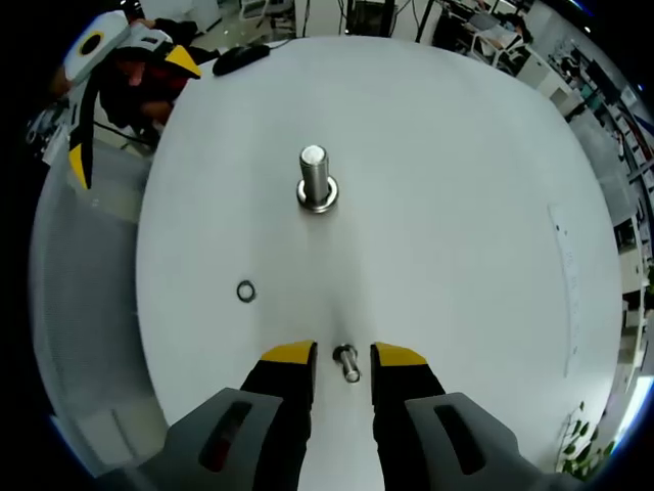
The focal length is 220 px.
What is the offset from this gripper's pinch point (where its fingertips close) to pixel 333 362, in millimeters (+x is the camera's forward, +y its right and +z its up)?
(38, -5, -31)

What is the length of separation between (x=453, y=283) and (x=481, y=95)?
38.3 cm

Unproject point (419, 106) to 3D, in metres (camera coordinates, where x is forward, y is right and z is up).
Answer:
(0.236, 0.117, 0.199)

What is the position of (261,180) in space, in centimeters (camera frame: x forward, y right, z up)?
(20.0, -7.3, 7.0)

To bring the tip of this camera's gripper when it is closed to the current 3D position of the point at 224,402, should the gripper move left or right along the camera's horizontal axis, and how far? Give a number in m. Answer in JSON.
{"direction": "left", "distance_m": 0.042}

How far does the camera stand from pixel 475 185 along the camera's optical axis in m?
0.21

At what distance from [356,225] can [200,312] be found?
16.6 cm

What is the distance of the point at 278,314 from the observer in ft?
0.56

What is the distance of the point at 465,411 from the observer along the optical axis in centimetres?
4.2

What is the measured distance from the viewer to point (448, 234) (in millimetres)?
193

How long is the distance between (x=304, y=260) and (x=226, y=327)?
0.09 m

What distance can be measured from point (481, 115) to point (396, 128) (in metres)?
0.19

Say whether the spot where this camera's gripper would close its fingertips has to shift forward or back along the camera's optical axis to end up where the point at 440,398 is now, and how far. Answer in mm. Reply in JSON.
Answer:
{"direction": "back", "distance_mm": 74}

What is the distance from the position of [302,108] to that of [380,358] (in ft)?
0.88

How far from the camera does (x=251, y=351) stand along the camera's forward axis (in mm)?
163

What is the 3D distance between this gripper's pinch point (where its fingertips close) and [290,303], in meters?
0.07

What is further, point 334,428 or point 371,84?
point 371,84

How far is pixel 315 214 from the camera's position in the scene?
0.633ft

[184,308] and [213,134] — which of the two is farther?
[213,134]

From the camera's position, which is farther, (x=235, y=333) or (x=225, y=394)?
(x=235, y=333)

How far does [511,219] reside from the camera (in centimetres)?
20.2

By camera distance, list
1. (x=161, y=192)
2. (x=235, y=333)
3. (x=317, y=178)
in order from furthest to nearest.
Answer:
(x=161, y=192) → (x=235, y=333) → (x=317, y=178)

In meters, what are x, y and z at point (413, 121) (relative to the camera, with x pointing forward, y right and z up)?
(0.227, 0.100, 0.164)

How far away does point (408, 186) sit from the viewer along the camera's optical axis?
20.3cm

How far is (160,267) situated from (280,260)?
139 millimetres

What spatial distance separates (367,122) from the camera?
0.22 m

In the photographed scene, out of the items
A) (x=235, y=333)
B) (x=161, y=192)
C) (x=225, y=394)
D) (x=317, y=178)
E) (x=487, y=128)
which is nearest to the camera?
(x=225, y=394)
